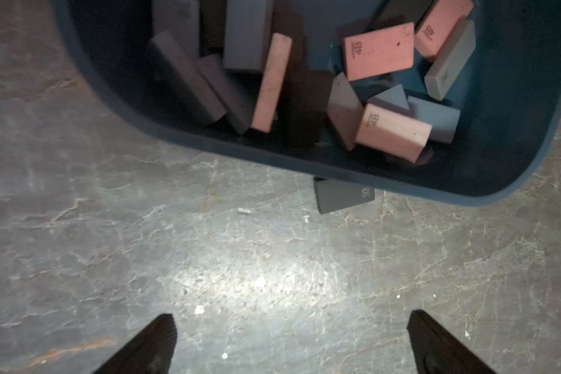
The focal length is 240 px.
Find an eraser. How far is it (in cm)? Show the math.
Location: (451, 7)
Opposite edges: (428, 11), (453, 29)
Span in the image = √((453 − 428)² + (29 − 11)²) = 31 px
Physical span ≈ 2.3 cm
Distance = focal length × physical span / span in the image = 240 × 2.3 / 31 = 17.8 cm
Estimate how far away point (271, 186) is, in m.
0.177
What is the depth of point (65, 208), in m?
0.153
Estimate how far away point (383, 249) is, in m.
0.204
